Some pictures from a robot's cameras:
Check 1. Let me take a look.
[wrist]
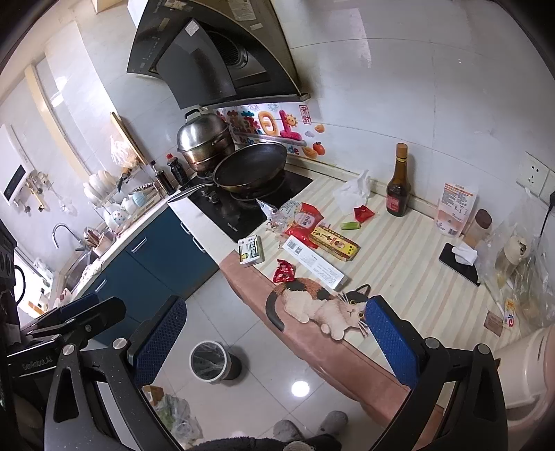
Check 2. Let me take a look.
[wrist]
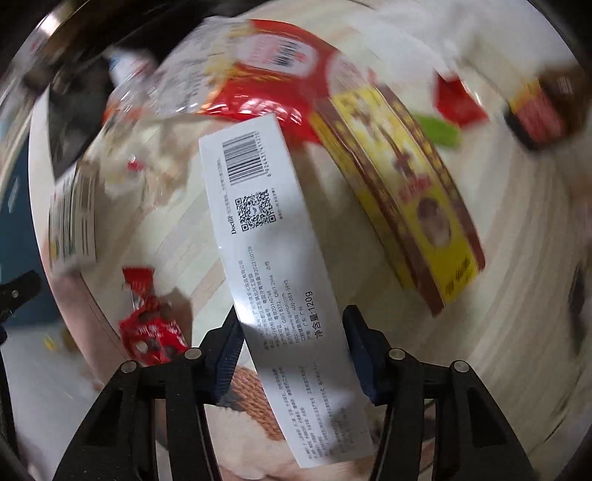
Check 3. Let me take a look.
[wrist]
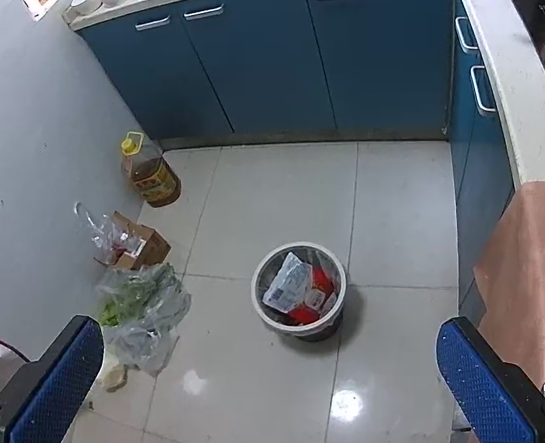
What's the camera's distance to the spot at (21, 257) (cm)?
105.5
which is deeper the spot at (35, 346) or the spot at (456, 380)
spot at (35, 346)
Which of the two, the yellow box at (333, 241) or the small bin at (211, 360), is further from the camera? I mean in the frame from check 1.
small bin
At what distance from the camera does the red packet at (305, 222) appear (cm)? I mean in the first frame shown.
67.3
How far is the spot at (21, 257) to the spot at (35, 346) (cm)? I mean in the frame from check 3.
28.9
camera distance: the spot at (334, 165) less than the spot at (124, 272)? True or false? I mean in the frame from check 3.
false
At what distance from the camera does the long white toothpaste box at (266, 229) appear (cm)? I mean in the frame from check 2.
9.5
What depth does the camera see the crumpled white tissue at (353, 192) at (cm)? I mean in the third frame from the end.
67.7
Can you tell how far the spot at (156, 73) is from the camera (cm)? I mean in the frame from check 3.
136.6
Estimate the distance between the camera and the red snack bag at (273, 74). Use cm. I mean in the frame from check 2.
12.5
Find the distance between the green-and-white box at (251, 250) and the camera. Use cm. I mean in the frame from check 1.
67.0
